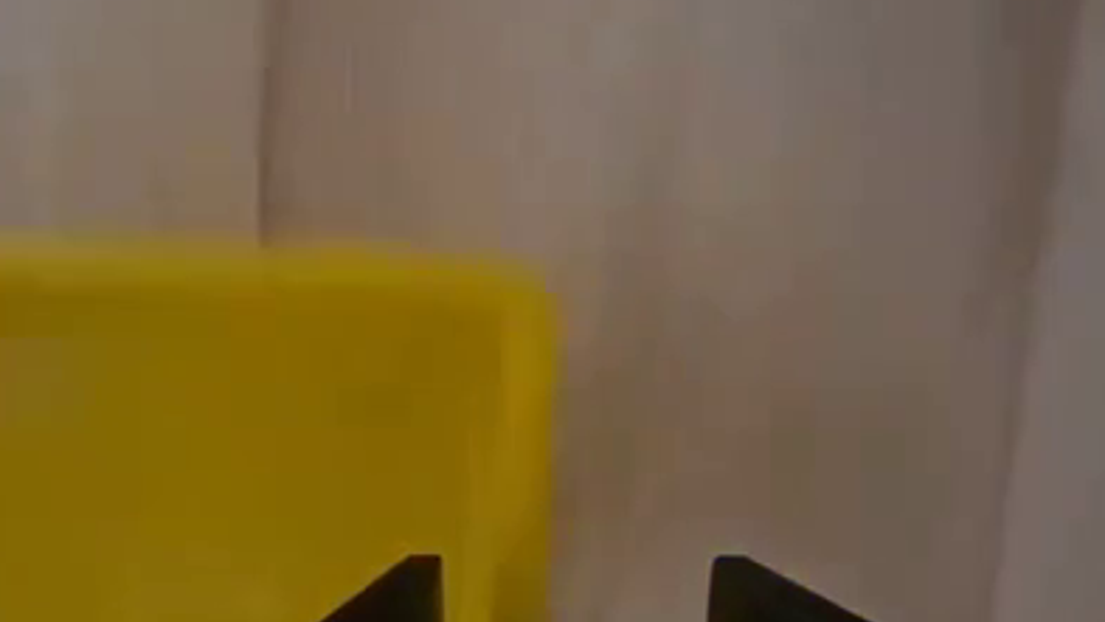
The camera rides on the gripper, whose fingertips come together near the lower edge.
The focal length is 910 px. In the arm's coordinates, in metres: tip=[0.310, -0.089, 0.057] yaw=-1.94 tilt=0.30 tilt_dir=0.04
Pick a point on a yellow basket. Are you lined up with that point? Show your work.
Yellow basket: at (9, 471)
Going straight down, the gripper lands at: (605, 521)
Error right in the image: about -0.111 m
Error up in the image: about 0.011 m
Image right, in the arm's axes = (cos(yaw), sin(yaw)) = (cos(-1.94), sin(-1.94)) = (-0.361, -0.933)
Image up, in the arm's axes = (-sin(yaw), cos(yaw)) = (0.933, -0.361)
Move = error right * image right + error up * image up = -0.111 * (-0.361, -0.933) + 0.011 * (0.933, -0.361) = (0.050, 0.100) m
Goal = tip + move = (0.310, -0.089) + (0.050, 0.100) = (0.360, 0.011) m
Length of the move = sqrt(0.050^2 + 0.100^2) = 0.112 m
Lined up (within 0.02 m)? 0.112 >= 0.02, so no
